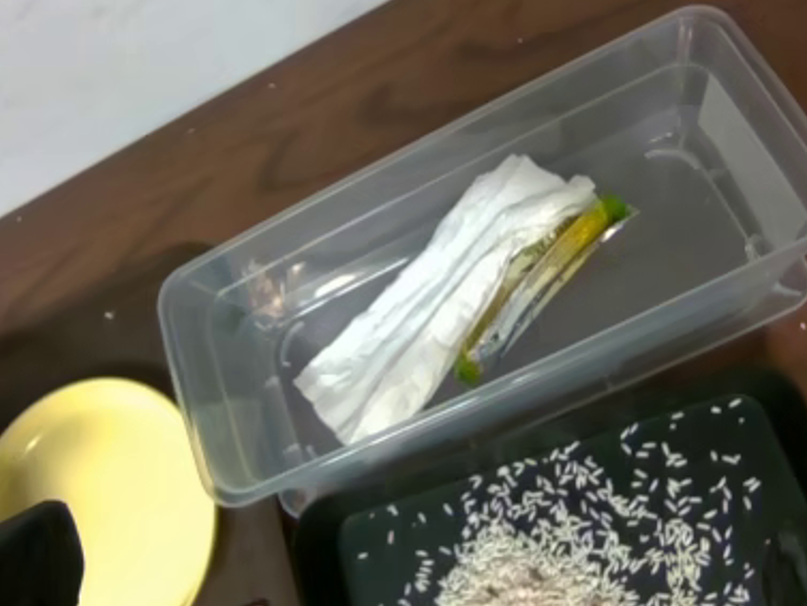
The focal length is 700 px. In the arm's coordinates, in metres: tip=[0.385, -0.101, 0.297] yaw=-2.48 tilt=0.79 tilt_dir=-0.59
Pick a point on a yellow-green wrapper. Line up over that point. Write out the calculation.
Yellow-green wrapper: at (546, 268)
Where the gripper would land: (587, 546)
Offset right in the image ≈ -0.010 m
Offset up in the image ≈ 0.147 m
Image right, in the arm's axes = (cos(yaw), sin(yaw)) = (cos(-2.48), sin(-2.48)) = (-0.789, -0.614)
Image up, in the arm's axes = (-sin(yaw), cos(yaw)) = (0.614, -0.789)
Move = offset right × image right + offset up × image up = -0.010 × (-0.789, -0.614) + 0.147 × (0.614, -0.789) = (0.098, -0.110) m
Target = tip + move = (0.385, -0.101) + (0.098, -0.110) = (0.483, -0.211) m
Distance to move = √(0.098² + (-0.110)²) = 0.147 m
Already lined up (within 0.02 m)? 0.147 ≥ 0.02, so no
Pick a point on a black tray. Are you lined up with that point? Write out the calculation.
Black tray: at (379, 553)
Where the gripper would land: (587, 546)
Offset right in the image ≈ -0.117 m
Offset up in the image ≈ -0.005 m
Image right, in the arm's axes = (cos(yaw), sin(yaw)) = (cos(-2.48), sin(-2.48)) = (-0.789, -0.614)
Image up, in the arm's axes = (-sin(yaw), cos(yaw)) = (0.614, -0.789)
Move = offset right × image right + offset up × image up = -0.117 × (-0.789, -0.614) + (-0.005) × (0.614, -0.789) = (0.089, 0.076) m
Target = tip + move = (0.385, -0.101) + (0.089, 0.076) = (0.474, -0.025) m
Distance to move = √(0.089² + 0.076²) = 0.117 m
Lined up (within 0.02 m)? 0.117 ≥ 0.02, so no
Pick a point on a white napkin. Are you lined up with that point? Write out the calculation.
White napkin: at (420, 303)
Where the gripper would land: (587, 546)
Offset right in the image ≈ -0.085 m
Offset up in the image ≈ 0.136 m
Image right, in the arm's axes = (cos(yaw), sin(yaw)) = (cos(-2.48), sin(-2.48)) = (-0.789, -0.614)
Image up, in the arm's axes = (-sin(yaw), cos(yaw)) = (0.614, -0.789)
Move = offset right × image right + offset up × image up = -0.085 × (-0.789, -0.614) + 0.136 × (0.614, -0.789) = (0.151, -0.055) m
Target = tip + move = (0.385, -0.101) + (0.151, -0.055) = (0.536, -0.156) m
Distance to move = √(0.151² + (-0.055)²) = 0.161 m
Lined up (within 0.02 m)? 0.161 ≥ 0.02, so no
